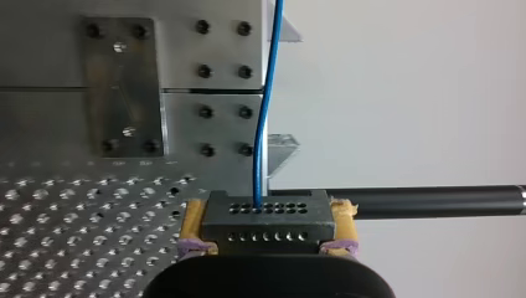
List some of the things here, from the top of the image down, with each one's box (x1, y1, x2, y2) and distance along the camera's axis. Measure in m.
dark metal plate: [81, 17, 164, 158], 0.271 m
black cylindrical tube: [326, 186, 526, 220], 0.352 m

